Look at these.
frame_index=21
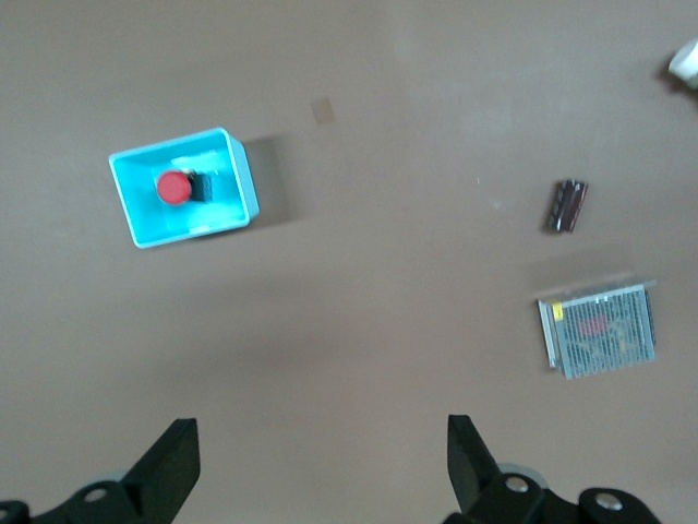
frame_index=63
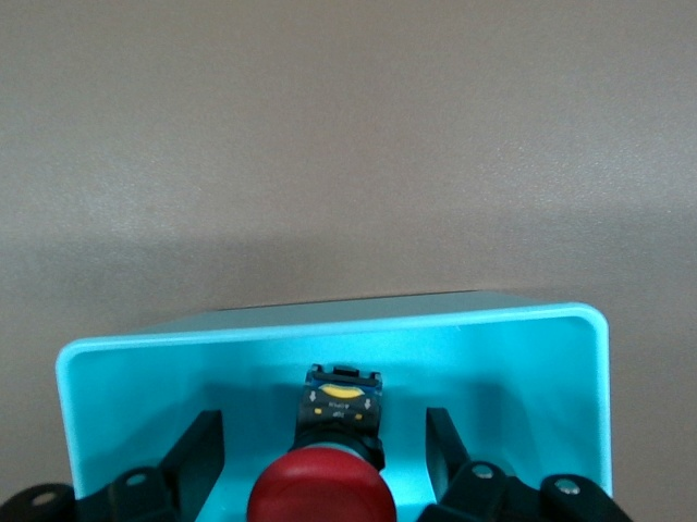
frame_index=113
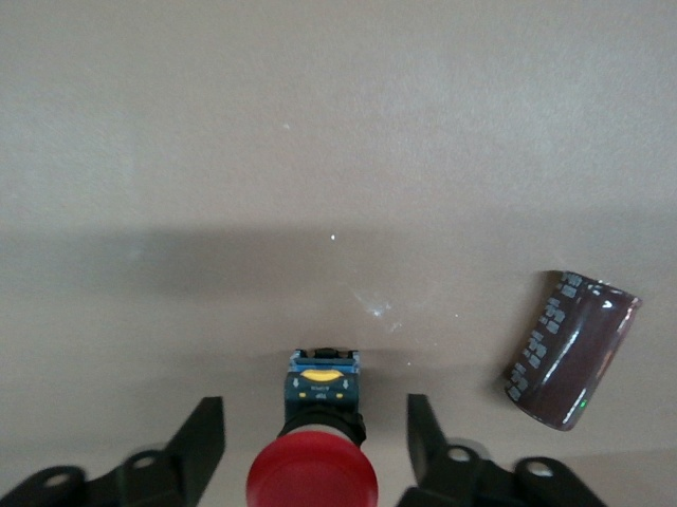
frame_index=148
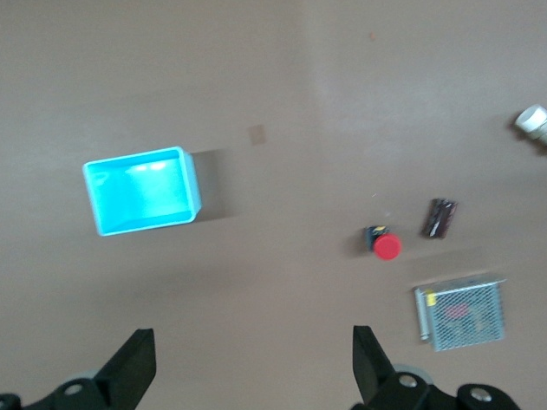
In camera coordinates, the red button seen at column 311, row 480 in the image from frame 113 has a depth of 0.109 m.
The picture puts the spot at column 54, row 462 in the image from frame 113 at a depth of 0.196 m.
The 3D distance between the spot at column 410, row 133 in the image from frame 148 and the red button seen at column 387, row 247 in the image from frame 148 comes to 0.188 m.
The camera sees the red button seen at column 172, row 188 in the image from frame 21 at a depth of 0.471 m.
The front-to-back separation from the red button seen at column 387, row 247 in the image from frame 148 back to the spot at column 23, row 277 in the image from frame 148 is 0.104 m.
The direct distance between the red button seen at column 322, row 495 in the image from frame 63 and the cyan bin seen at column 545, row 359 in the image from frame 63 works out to 0.080 m.
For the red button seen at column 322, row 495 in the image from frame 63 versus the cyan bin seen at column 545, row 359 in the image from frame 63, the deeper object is the cyan bin.
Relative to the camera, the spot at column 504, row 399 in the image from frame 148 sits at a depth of 0.093 m.
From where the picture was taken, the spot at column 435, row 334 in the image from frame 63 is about 0.172 m away.
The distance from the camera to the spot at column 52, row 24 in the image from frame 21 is 0.519 m.
